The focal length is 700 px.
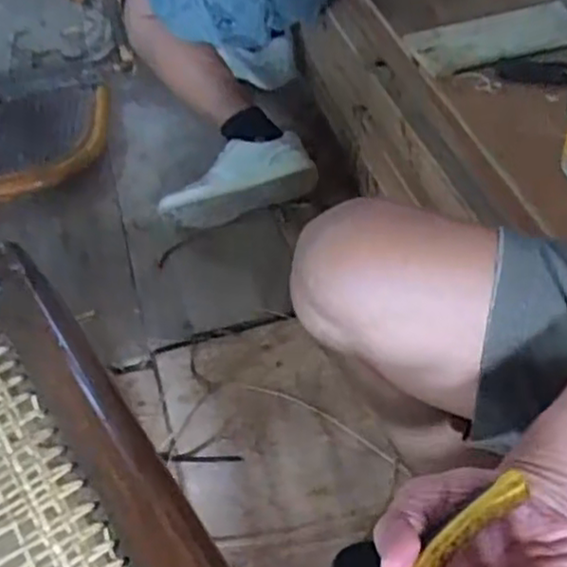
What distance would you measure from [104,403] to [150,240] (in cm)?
68.0

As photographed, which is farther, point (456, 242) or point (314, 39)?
point (314, 39)

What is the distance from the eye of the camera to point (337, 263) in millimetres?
480

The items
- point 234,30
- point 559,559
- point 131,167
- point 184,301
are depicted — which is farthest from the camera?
point 131,167

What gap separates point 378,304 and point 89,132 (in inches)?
38.03

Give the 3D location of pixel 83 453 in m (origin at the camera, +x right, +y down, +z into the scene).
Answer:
(-0.125, 0.107, 0.450)

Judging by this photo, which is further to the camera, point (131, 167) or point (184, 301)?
point (131, 167)

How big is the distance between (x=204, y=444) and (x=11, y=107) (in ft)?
2.59

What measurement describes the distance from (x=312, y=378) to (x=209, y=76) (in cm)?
55.8

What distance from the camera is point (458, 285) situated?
47.7 cm

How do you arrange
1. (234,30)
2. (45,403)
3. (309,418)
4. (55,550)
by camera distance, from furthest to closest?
(234,30), (309,418), (45,403), (55,550)

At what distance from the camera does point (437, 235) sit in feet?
1.59

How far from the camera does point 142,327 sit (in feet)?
3.40

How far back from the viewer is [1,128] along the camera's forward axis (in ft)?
4.38

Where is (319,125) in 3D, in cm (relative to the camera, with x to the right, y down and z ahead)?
(6.5, -28.2, 125.8)

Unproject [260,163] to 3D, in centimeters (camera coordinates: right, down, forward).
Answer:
(-3.3, -17.6, 103.5)

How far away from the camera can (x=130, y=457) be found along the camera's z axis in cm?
44.6

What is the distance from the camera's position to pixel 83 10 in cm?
153.1

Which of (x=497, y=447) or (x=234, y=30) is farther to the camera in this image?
(x=234, y=30)

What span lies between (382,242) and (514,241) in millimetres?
91

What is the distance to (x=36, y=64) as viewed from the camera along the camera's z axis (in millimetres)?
1427

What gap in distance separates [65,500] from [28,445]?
0.158 ft

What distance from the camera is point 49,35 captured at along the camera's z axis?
1.52 meters
